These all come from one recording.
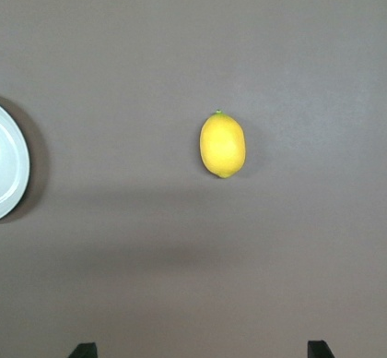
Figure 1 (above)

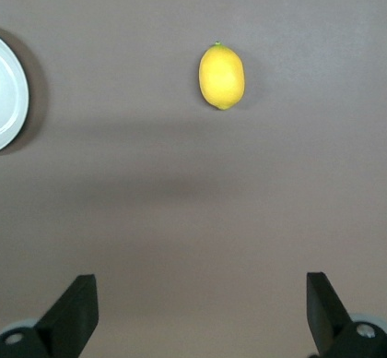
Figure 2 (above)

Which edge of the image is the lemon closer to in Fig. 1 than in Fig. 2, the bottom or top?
Bottom.

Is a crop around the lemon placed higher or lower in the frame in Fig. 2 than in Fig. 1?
Higher.

